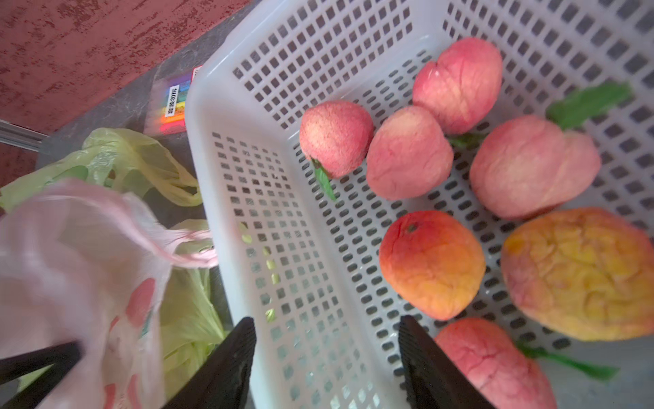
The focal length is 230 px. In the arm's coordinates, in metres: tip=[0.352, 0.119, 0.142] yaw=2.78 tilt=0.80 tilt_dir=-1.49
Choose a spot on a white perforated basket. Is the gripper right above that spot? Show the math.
White perforated basket: at (219, 117)
Spot straight below the gripper: (380, 294)
Gap right in the image ≈ -0.120 m
Gap up in the image ≈ 0.143 m
Image right, in the arm's axes = (cos(yaw), sin(yaw)) = (cos(2.78), sin(2.78)) = (-0.935, 0.354)
Image up, in the arm's axes = (-sin(yaw), cos(yaw)) = (-0.354, -0.935)
Move = gap right * image right + gap up * image up = -0.120 * (-0.935, 0.354) + 0.143 * (-0.354, -0.935) = (0.062, -0.176) m
Target = tip + move = (0.352, 0.119) + (0.062, -0.176) = (0.414, -0.057) m
Length of the move = sqrt(0.062^2 + (-0.176)^2) = 0.187 m
Lined up (within 0.02 m)? 0.187 >= 0.02, so no
